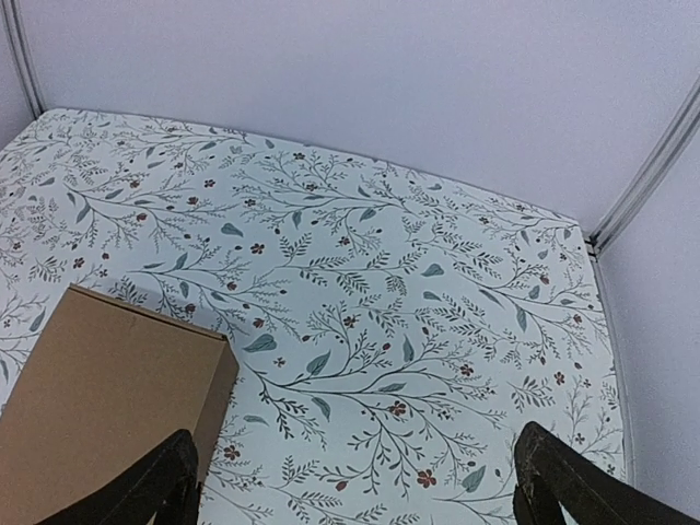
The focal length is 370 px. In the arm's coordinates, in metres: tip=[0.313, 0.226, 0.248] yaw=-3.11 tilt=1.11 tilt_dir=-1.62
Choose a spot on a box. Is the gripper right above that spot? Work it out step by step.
Box: pixel (117, 374)
Spot straight below the gripper: (316, 493)
Offset right in the picture ≈ -0.172 m
Offset up in the picture ≈ 0.072 m
Picture right, in the arm's axes = (cos(yaw), sin(yaw)) = (cos(-3.11), sin(-3.11)) = (-1.000, -0.032)
Picture up, in the arm's axes = (-sin(yaw), cos(yaw)) = (0.032, -1.000)
Move = offset right * picture right + offset up * picture up = -0.172 * (-1.000, -0.032) + 0.072 * (0.032, -1.000) = (0.174, -0.066) m
Target = tip + move = (0.313, 0.226) + (0.174, -0.066) = (0.487, 0.160) m
Length of the move = sqrt(0.174^2 + (-0.066)^2) = 0.186 m
Lined up (within 0.02 m)? 0.186 >= 0.02, so no
